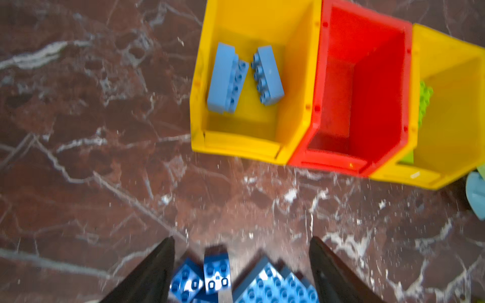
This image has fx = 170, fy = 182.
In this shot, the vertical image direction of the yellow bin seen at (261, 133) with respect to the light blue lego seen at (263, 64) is down.
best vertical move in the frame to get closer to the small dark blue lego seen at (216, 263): down
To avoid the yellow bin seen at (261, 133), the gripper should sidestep left.
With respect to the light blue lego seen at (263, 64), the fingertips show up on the left side of the frame.
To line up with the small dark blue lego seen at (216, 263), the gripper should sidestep left.
